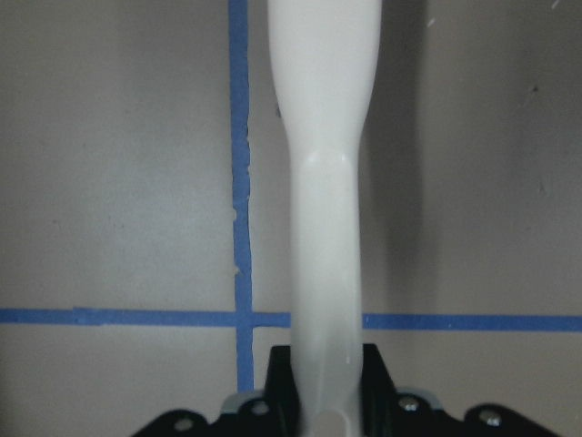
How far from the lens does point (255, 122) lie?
0.223 m

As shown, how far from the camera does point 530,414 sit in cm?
25.4

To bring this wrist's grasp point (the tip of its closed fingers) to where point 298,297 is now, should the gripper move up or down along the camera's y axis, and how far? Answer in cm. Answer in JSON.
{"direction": "up", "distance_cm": 3.3}

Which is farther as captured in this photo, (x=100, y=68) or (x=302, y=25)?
(x=100, y=68)

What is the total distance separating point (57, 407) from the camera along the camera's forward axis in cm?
26.5

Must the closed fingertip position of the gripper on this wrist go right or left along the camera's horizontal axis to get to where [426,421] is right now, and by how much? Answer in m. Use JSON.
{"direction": "right", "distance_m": 0.021}

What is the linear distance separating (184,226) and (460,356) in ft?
0.581

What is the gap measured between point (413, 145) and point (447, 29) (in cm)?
5.9

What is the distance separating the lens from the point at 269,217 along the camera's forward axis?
0.765 ft

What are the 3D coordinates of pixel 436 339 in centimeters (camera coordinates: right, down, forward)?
(8.4, 6.9, 24.6)

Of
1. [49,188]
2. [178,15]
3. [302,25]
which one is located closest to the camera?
[302,25]

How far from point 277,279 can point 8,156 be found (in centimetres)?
16.4

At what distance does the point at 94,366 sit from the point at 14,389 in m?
0.056

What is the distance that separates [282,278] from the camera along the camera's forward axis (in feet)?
0.790

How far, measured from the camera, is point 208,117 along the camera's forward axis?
22.3 centimetres

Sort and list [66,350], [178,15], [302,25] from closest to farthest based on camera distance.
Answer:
[302,25], [178,15], [66,350]

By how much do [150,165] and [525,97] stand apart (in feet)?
0.658

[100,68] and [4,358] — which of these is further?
[4,358]

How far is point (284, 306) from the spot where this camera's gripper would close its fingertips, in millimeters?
86

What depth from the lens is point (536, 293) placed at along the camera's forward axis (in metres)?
0.238

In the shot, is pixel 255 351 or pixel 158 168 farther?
pixel 255 351

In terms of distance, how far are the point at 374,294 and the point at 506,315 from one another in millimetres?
77

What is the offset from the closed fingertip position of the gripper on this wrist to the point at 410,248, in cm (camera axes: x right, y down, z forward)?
(5.4, -4.2, 7.5)

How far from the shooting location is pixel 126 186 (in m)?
0.234

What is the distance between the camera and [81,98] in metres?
0.225

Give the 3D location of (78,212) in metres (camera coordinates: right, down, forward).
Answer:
(-0.121, -0.004, 0.238)

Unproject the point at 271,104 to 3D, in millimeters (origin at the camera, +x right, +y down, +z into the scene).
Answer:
(-11, -60, 220)
